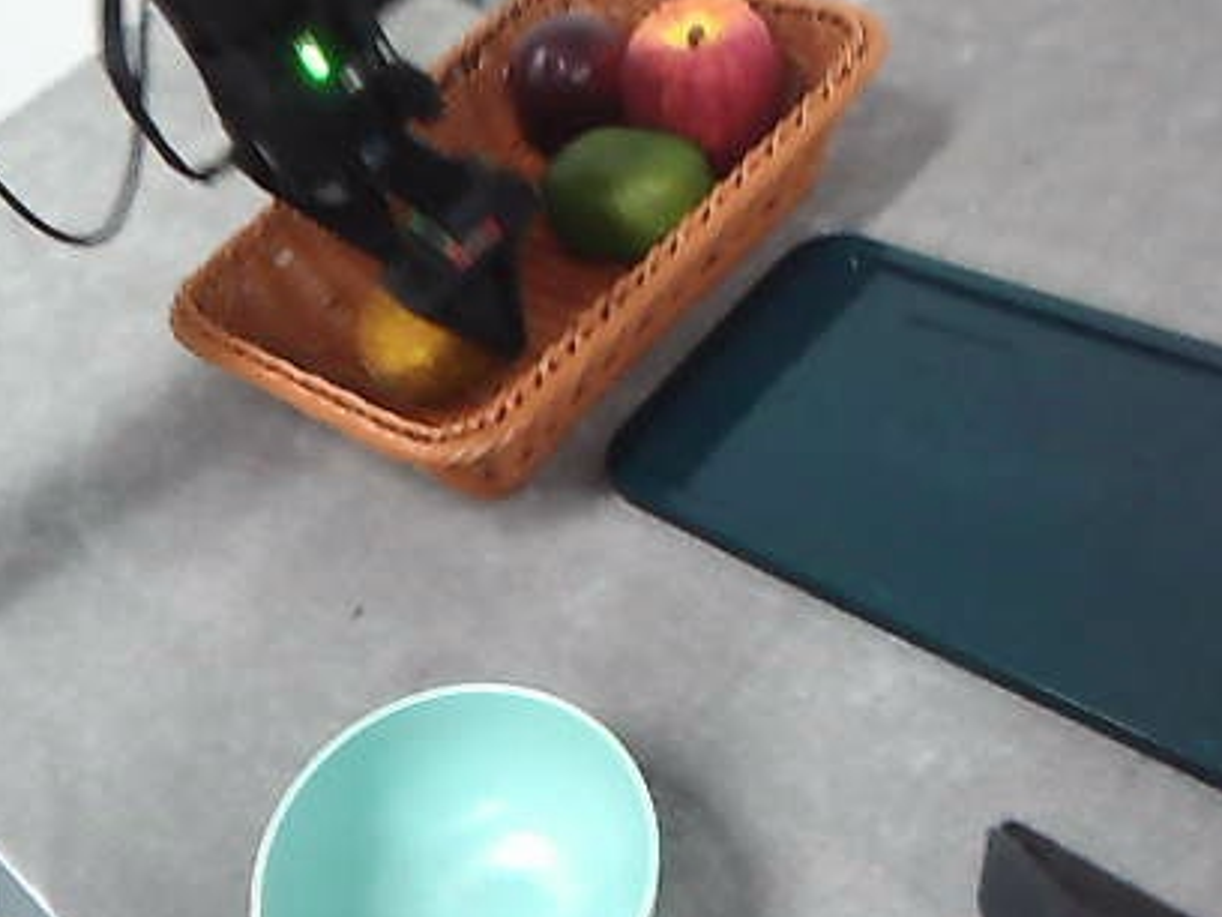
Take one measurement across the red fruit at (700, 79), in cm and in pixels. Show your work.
Physical size ≈ 6.0 cm
Endpoints: (653, 127), (759, 21)
Size in pixels = √((759 - 653)² + (127 - 21)²) = 150 px
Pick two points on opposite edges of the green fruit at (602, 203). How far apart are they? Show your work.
Physical size ≈ 6.2 cm
Endpoints: (563, 240), (674, 135)
Size in pixels = √((674 - 563)² + (240 - 135)²) = 153 px
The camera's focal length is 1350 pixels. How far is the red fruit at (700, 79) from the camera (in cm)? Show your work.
Distance = focal length × physical size / size in pixels = 1350 × 6.0 / 150 = 54.0 cm
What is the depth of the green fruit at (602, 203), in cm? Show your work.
Distance = focal length × physical size / size in pixels = 1350 × 6.2 / 153 = 54.7 cm
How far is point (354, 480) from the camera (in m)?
0.568
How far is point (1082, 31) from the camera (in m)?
0.632
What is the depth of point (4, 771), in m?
0.517
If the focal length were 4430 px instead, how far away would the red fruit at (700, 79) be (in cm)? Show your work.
Distance = focal length × physical size / size in pixels = 4430 × 6.0 / 150 = 177.2 cm
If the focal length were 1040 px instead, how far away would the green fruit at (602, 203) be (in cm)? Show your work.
Distance = focal length × physical size / size in pixels = 1040 × 6.2 / 153 = 42.1 cm
